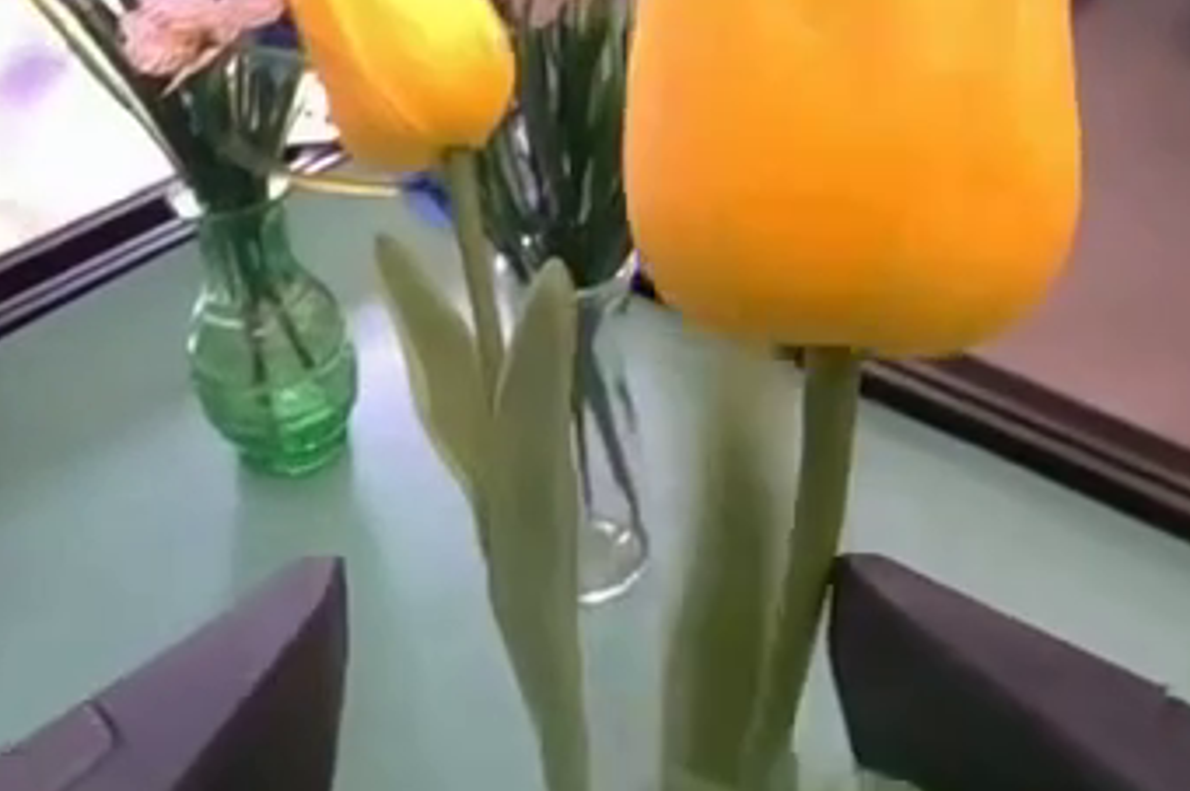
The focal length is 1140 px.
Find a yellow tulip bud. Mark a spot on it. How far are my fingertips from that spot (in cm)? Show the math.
Where the fingertips would meet: at (620, 617), depth: about 10.9 cm
Yellow tulip bud: at (852, 131), depth: about 9.3 cm
Forward = object depth - fingertip depth = 9.3 - 10.9 = -1.6 cm
Right of the fingertips: about 1.7 cm
Down from the fingertips: about -4.2 cm
Straight-line distance = sqrt(forward^2 + right^2 + down^2) = sqrt((-1.6)^2 + 1.7^2 + (-4.2)^2) = 4.8 cm
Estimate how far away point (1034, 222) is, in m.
0.095
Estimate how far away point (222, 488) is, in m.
0.513
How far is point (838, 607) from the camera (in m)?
0.105
